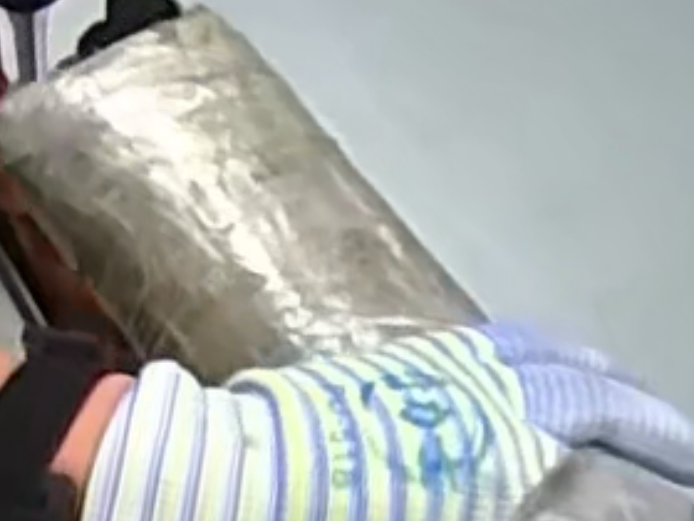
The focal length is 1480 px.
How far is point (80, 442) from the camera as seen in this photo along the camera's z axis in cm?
33.2

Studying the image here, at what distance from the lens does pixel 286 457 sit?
33.1cm

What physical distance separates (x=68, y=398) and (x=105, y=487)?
2.7 centimetres

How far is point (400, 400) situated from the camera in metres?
0.344

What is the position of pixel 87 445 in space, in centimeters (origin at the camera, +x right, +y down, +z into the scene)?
(-5.9, 4.2, 33.3)

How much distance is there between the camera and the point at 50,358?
355 millimetres

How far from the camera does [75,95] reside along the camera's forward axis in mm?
463

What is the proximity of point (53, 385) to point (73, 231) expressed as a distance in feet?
0.377

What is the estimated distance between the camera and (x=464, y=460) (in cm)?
32.6

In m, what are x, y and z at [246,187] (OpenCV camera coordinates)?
(-0.030, -0.022, 0.439)

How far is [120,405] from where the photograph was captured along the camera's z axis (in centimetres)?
34.5

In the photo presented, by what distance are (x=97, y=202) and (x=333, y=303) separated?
80mm

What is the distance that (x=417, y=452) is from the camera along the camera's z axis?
327 mm

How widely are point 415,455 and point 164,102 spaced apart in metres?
0.178

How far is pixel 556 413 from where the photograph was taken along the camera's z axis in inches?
14.54

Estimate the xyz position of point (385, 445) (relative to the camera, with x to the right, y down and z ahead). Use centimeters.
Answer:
(0.8, 4.1, 32.9)

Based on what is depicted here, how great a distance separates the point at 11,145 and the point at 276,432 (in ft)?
0.568

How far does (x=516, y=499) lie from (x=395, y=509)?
0.097ft
